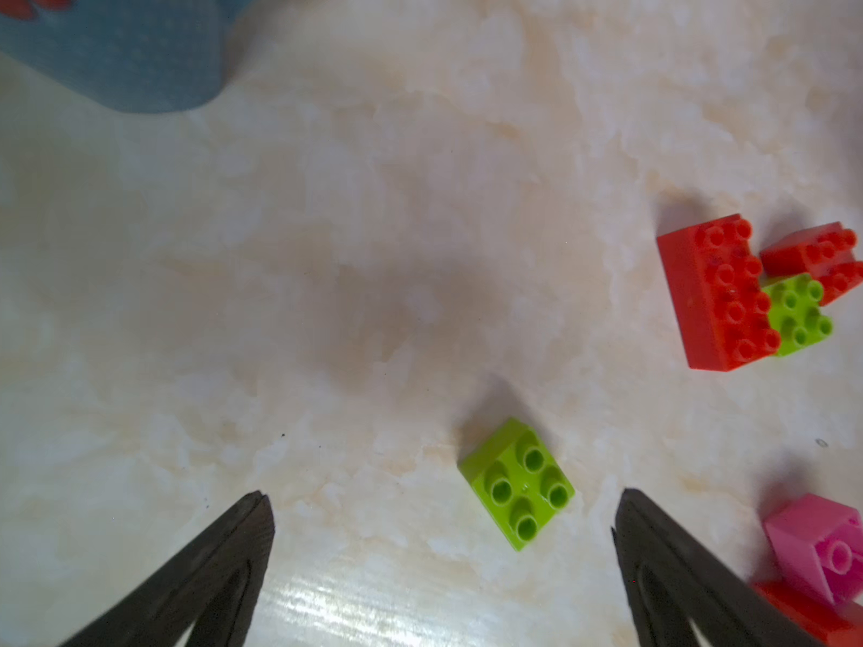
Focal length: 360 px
Q1. If this photo were flipped horizontally, left to right, would the green brick located at (521, 486) be on the left or right side of the red lego brick located at (712, 270)?
Options: right | left
A1. right

Q2. Turning the picture 90 degrees anticlockwise into portrait, which half would hold the red lego brick located at (712, 270), the top or bottom?
Options: top | bottom
A2. top

Q3. Cutting away the image from the bottom up, is the red lego brick located at (712, 270) gone before the green brick located at (521, 486)?
Options: yes | no
A3. no

